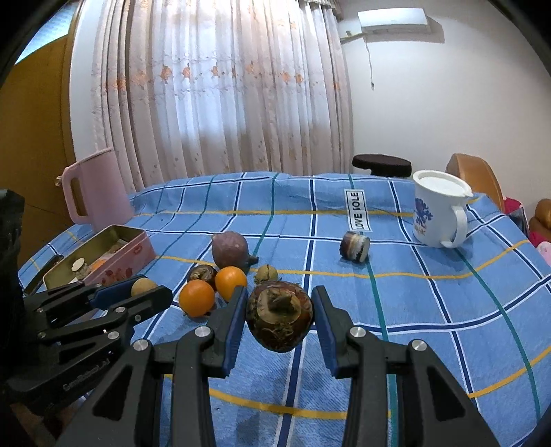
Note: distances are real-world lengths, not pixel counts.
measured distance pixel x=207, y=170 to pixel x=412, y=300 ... 1365 millimeters.
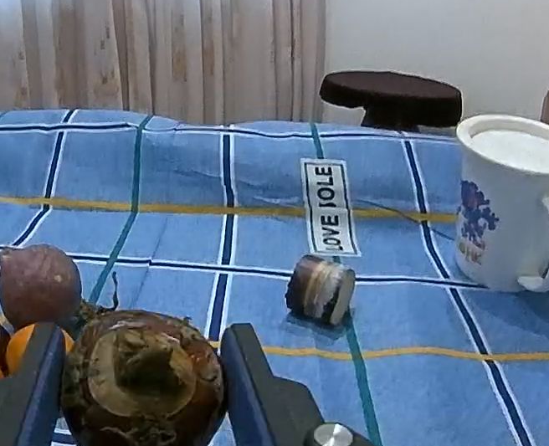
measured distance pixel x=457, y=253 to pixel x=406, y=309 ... 80 millimeters.
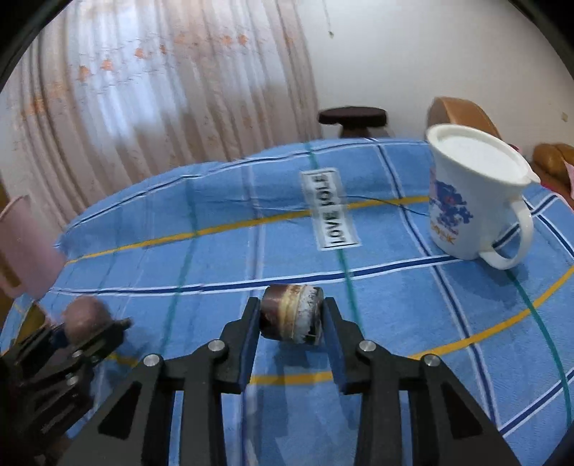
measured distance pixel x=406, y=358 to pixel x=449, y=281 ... 117 millimeters.
